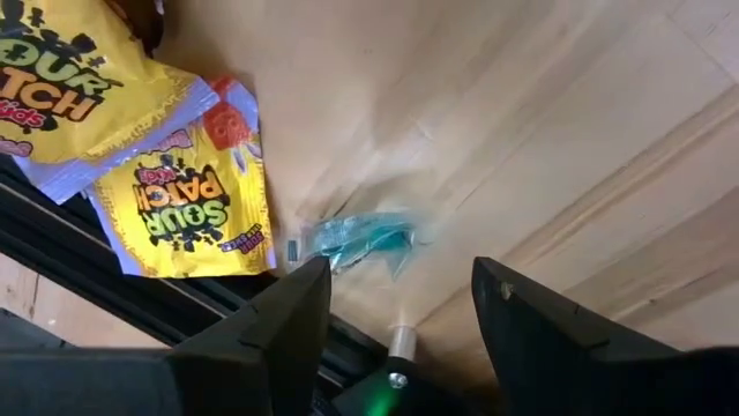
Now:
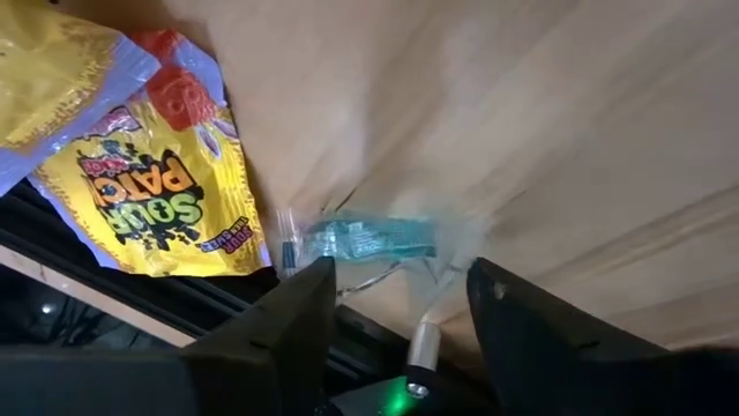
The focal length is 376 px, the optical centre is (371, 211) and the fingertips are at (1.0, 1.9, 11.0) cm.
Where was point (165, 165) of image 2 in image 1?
[204, 177]
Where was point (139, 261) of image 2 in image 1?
[164, 263]
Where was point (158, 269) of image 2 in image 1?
[179, 271]
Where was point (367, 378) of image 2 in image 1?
[353, 379]
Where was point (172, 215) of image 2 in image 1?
[203, 218]
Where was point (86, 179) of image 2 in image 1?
[137, 188]
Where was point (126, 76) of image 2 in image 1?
[193, 107]
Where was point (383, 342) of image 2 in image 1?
[366, 347]
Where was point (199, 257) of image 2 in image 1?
[217, 257]
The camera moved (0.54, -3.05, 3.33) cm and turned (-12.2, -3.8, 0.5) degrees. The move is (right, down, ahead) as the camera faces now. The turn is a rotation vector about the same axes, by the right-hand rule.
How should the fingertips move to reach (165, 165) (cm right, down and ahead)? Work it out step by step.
Match in image 1: (204, 177)
Lens distortion: small
Without the rotation = (204, 177) rotated by (12.2, 3.8, -0.5) degrees = (226, 97)
Shift in y = 97 - 165 = -68 px
Pixels from centre = 97 - 211 = -114 px
Depth = (focal length · move down - pixels from centre · move ahead) / shift = (376 · (-3.05) - (-114) · 3.33) / (-68) = (-1146.8 - (-379.62)) / (-68) = -767.18 / (-68) = 11.3 cm
Right of the camera = (x - centre x) · depth / focal length = (165 - 371) · 11.3 / 376 = -6.2 cm
Down from the camera = (y - centre y) · depth / focal length = (165 - 211) · 11.3 / 376 = -1.4 cm
Offset = (right, down, depth) - fingertips = (-6.2, -1.4, 11.3) - (1.0, 1.9, 11.0) = (-7.2, -3.3, 0.3) cm
Between the fingers? no
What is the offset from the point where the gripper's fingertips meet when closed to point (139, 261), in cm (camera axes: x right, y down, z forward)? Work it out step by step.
Match in image 1: (164, 263)
Lens distortion: small
Without the rotation = (164, 263) rotated by (12.2, 3.8, -0.5) degrees = (197, 184)
Shift in y = 184 - 261 = -77 px
Pixels from centre = 184 - 211 = -27 px
Depth = (focal length · move down - pixels from centre · move ahead) / shift = (376 · (-3.05) - (-27) · 3.33) / (-77) = (-1146.8 - (-89.91)) / (-77) = -1056.89 / (-77) = 13.7 cm
Right of the camera ≈ -8.6 cm
Down from the camera ≈ 1.9 cm
Offset = (right, down, depth) - fingertips = (-8.6, 1.9, 13.7) - (1.0, 1.9, 11.0) = (-9.6, 0.0, 2.7) cm
Between the fingers? no
